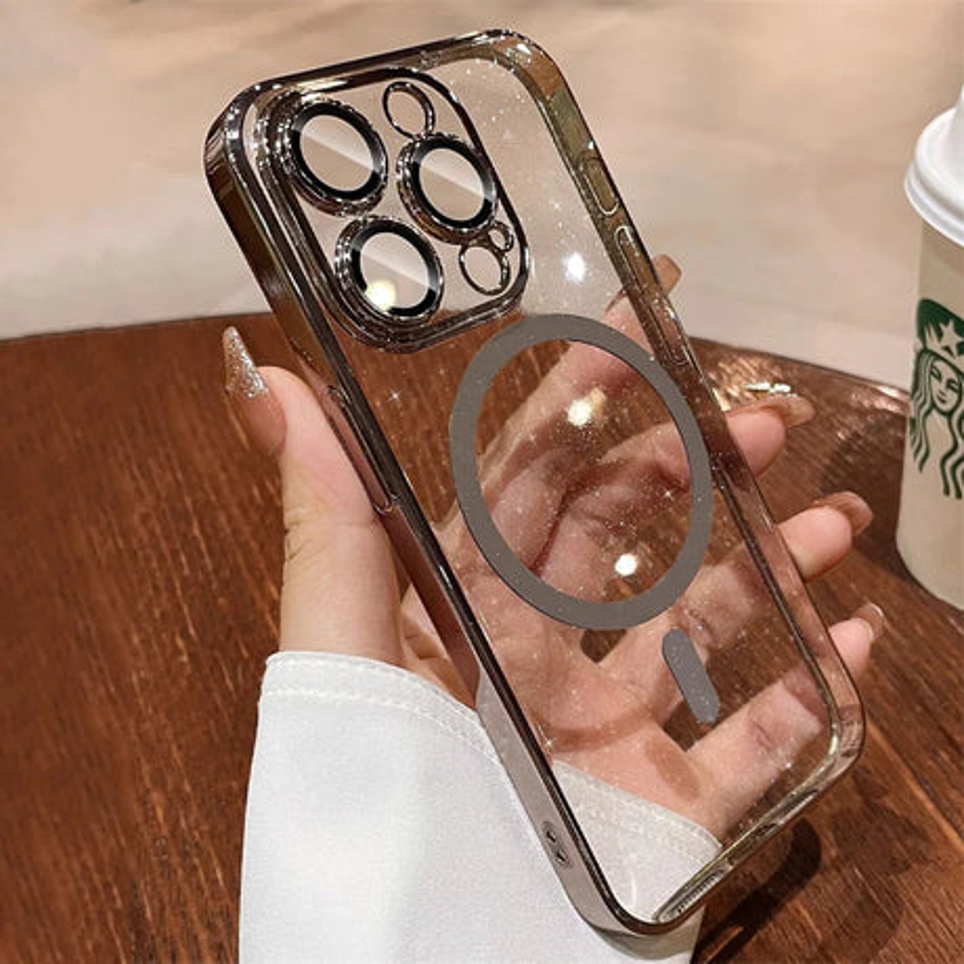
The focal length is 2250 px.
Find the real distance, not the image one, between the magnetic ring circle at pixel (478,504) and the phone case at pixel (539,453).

About 0.8 inches.

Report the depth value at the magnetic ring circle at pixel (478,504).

14.3 inches or so.

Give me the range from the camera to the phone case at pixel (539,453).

It's 15.0 inches away.

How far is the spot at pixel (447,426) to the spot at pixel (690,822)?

Roughly 3.0 inches.

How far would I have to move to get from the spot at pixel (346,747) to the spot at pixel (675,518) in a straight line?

They're about 2.8 inches apart.

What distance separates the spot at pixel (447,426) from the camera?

Depth: 14.4 inches.

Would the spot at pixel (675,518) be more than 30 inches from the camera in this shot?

No

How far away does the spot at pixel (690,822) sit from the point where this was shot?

I'd estimate 14.6 inches.

